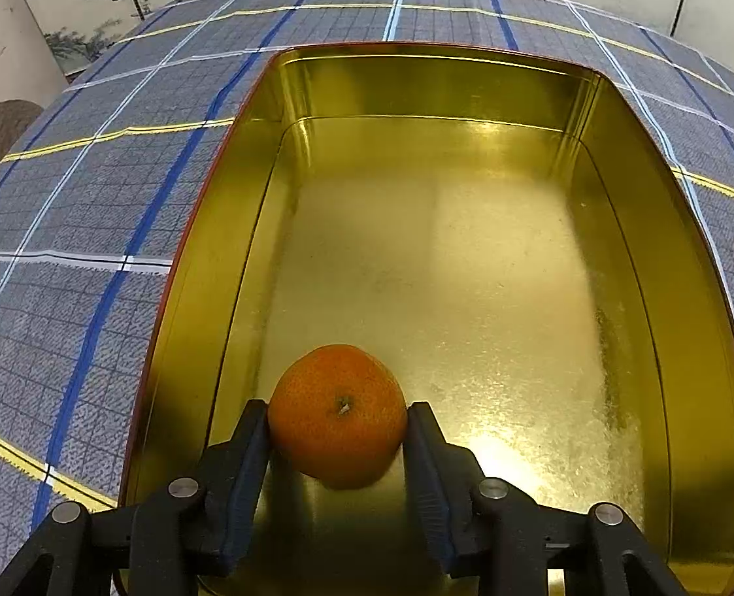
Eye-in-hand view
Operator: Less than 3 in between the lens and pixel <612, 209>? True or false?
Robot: false
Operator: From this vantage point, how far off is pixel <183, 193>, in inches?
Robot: 7.6
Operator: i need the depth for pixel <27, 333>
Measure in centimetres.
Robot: 15.5
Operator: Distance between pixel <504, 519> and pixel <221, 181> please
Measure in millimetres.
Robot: 133
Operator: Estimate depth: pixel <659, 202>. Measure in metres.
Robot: 0.133
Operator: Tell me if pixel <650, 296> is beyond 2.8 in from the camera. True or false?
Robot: true
